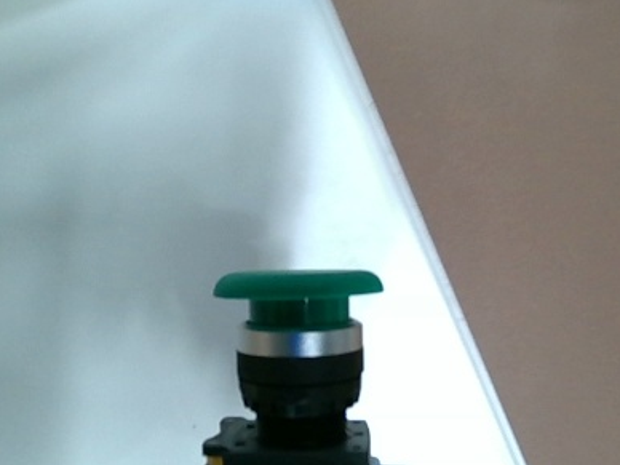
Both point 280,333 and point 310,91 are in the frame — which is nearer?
point 280,333

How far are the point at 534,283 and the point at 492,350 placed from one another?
0.040m

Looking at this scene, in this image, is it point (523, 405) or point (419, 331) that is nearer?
point (419, 331)

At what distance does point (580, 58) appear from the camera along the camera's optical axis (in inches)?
12.21

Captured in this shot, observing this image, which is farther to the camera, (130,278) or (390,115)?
(390,115)

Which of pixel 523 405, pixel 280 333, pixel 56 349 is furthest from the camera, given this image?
pixel 523 405

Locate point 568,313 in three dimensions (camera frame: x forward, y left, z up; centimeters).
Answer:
(30.1, -13.0, -4.1)

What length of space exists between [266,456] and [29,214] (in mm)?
167

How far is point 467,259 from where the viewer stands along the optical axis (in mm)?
300

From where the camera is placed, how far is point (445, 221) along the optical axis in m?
0.302

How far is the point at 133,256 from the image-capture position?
24.9 cm

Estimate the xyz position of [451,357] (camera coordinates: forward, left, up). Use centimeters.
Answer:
(25.9, -6.1, -5.4)

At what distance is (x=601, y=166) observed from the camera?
30.6 centimetres

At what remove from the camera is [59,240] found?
0.249 meters

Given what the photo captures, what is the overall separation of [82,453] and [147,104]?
5.51 inches

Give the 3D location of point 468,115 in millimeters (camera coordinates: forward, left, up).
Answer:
(307, -79, 58)

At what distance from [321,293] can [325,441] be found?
0.032 m

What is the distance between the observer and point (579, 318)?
11.83 inches

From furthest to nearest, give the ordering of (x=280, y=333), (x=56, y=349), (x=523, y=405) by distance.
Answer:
(x=523, y=405) > (x=56, y=349) > (x=280, y=333)

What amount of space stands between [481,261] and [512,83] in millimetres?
90

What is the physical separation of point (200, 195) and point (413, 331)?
0.340 feet

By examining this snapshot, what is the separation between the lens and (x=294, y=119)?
0.260 meters

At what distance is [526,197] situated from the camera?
0.304 m
